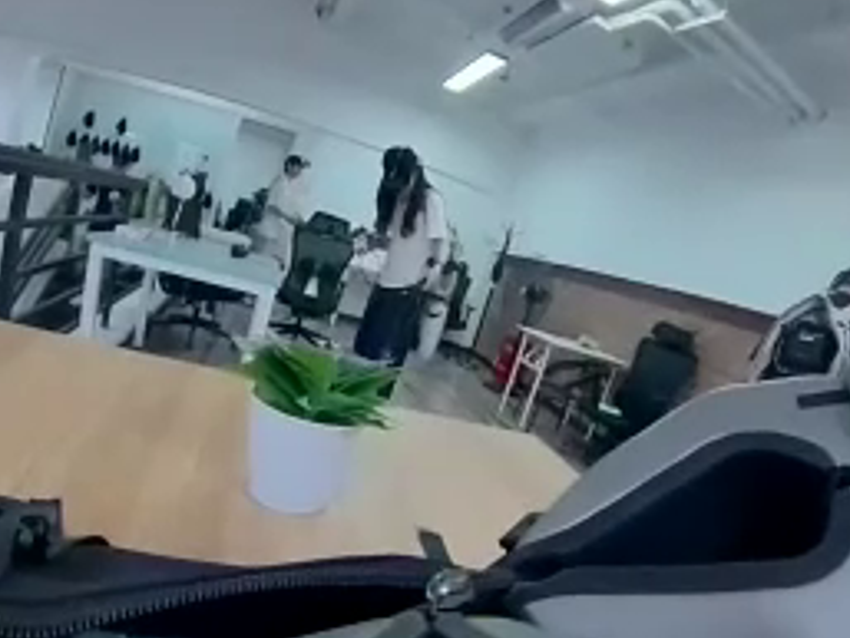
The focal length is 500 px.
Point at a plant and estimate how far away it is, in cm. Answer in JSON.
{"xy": [319, 385], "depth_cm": 41.1}
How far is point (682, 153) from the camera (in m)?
3.459
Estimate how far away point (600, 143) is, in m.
4.338
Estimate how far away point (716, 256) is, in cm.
310.8
